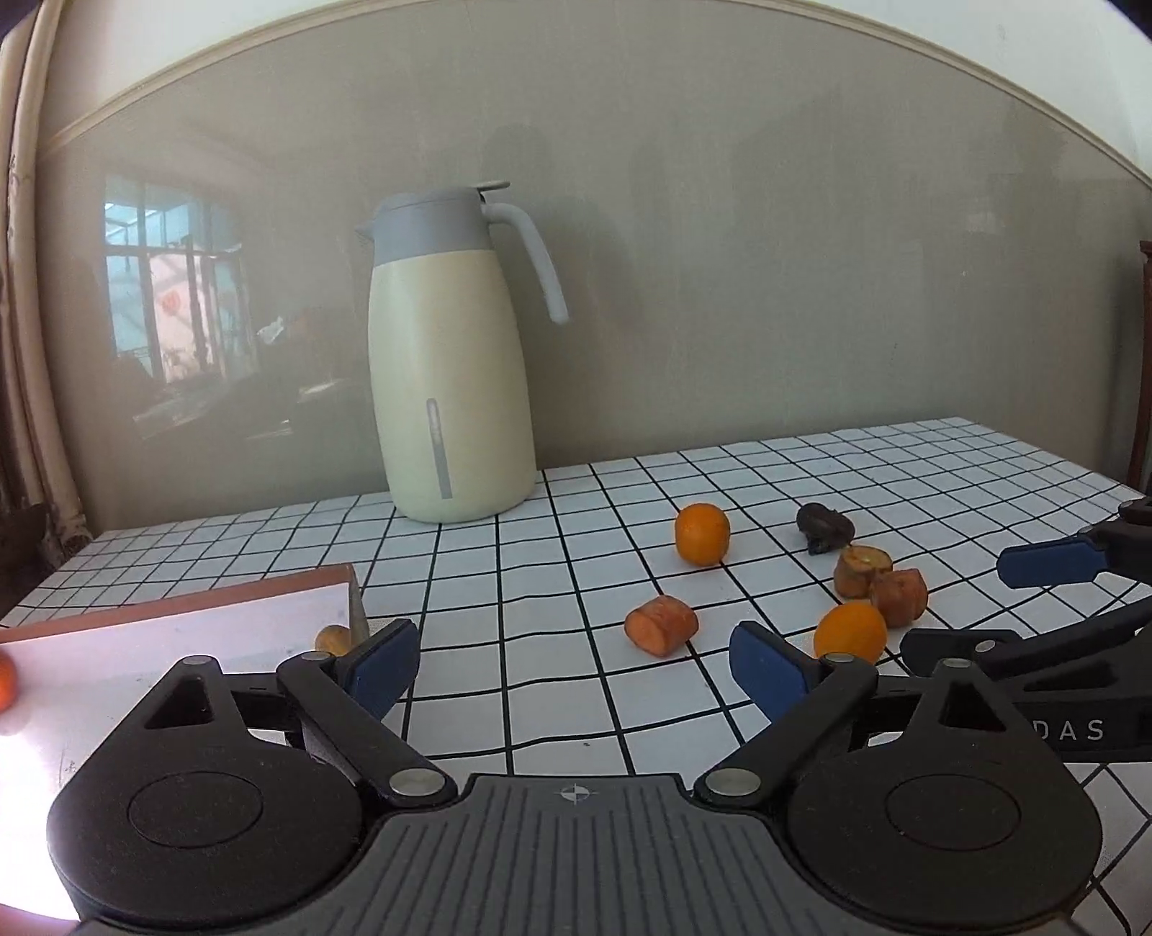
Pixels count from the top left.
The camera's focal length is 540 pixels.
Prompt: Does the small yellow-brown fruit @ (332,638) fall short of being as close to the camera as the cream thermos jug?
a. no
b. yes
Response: a.

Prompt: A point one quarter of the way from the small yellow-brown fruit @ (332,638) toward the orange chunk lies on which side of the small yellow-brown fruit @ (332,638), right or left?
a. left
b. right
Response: b.

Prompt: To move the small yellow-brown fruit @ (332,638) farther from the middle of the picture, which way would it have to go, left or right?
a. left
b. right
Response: a.

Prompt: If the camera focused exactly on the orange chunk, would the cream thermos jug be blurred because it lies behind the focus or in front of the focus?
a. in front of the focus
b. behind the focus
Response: b.

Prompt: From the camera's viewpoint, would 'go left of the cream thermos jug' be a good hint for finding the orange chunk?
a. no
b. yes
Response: a.

